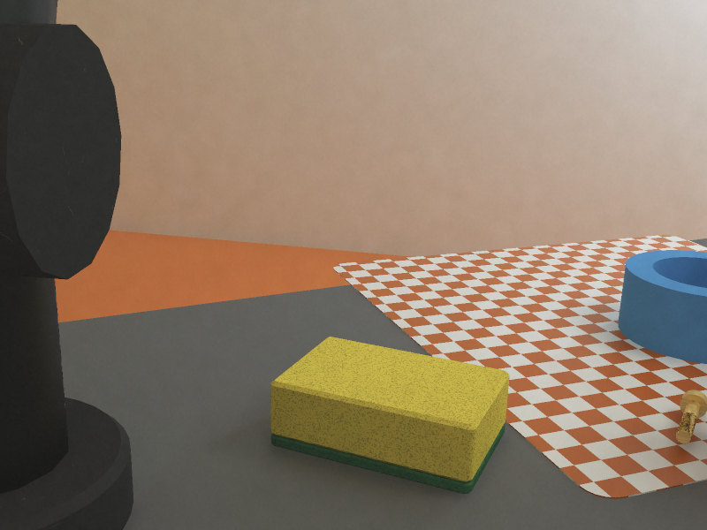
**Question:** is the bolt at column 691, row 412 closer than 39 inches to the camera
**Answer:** yes

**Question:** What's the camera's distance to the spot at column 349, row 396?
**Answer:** 17.2 inches

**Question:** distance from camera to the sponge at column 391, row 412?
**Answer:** 16.8 inches

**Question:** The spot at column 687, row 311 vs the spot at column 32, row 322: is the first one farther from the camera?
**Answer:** yes

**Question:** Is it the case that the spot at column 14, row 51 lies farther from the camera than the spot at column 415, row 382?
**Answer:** no

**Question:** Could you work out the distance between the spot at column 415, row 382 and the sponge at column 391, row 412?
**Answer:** 1.3 inches

